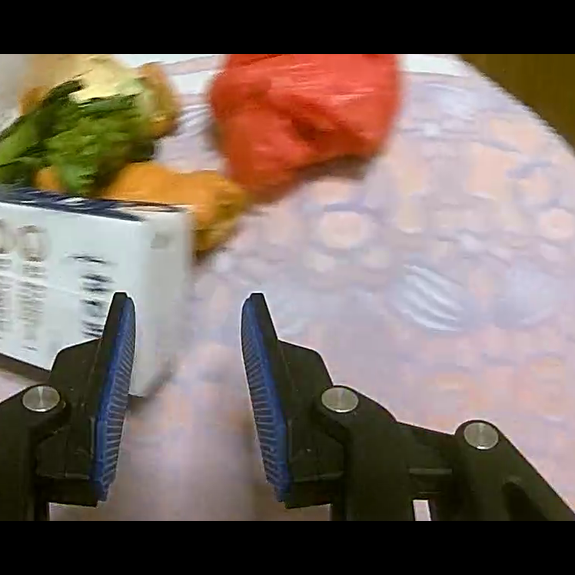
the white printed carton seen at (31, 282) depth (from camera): 13.0cm
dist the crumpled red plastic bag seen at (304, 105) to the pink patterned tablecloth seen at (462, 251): 8.3cm
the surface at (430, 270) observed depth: 17.3cm
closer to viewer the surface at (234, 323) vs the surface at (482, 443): the surface at (482, 443)
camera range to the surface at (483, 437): 7.8cm
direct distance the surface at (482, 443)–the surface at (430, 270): 10.3cm
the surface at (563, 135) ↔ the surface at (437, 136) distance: 34.6cm
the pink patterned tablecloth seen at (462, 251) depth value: 17.7cm
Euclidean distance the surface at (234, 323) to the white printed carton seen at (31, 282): 7.2cm
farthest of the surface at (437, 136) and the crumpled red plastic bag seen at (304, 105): the surface at (437, 136)
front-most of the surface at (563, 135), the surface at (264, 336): the surface at (264, 336)
